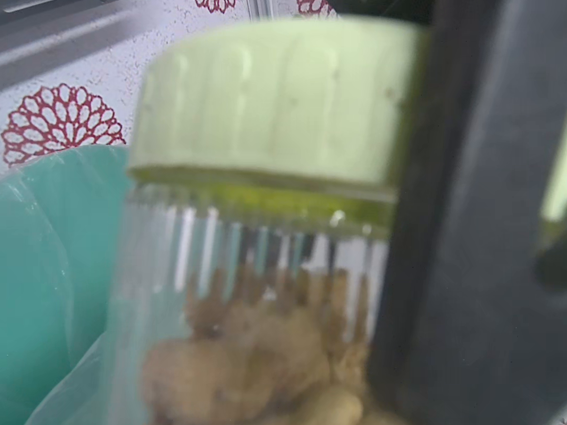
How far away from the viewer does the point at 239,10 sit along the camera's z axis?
75.3cm

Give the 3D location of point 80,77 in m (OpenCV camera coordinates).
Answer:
(-0.285, -0.178, 0.524)

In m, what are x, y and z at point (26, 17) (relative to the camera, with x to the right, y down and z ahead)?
(-0.261, -0.187, 0.382)

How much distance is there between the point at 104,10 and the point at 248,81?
604 millimetres

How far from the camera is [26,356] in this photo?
274 mm

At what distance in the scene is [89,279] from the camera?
309mm

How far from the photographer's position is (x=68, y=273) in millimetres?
299

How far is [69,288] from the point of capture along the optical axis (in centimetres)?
29.8

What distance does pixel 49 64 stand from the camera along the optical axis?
19.16 inches

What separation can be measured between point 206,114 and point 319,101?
0.016 metres

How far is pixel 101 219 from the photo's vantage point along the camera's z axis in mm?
311

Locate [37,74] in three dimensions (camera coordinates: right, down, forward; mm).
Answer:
(-314, -166, 479)

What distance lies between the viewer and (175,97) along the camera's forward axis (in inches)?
2.08

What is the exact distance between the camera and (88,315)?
0.310 m
